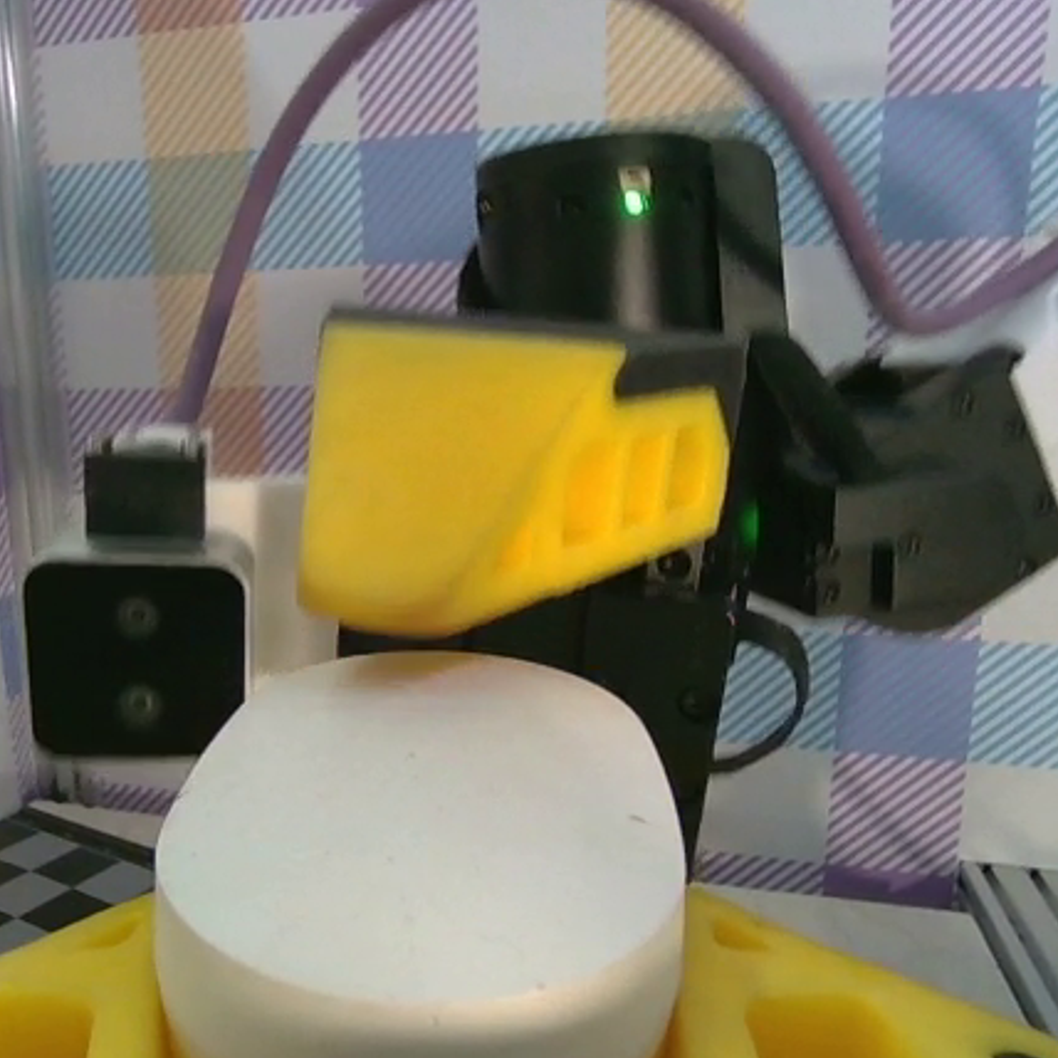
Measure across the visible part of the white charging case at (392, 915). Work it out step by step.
Actual span ≈ 3.5 cm
Edges: (156, 915), (681, 915)
Span in the image = 681 - 156 = 525 px
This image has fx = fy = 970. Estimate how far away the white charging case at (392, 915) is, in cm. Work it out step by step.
Distance = focal length · actual span / span in the image = 970 · 3.5 / 525 = 6.5 cm
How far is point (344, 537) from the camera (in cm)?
9.3
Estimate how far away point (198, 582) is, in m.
0.178
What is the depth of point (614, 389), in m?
0.098
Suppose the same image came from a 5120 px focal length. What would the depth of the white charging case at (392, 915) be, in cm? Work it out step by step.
Distance = focal length · actual span / span in the image = 5120 · 3.5 / 525 = 34.1 cm
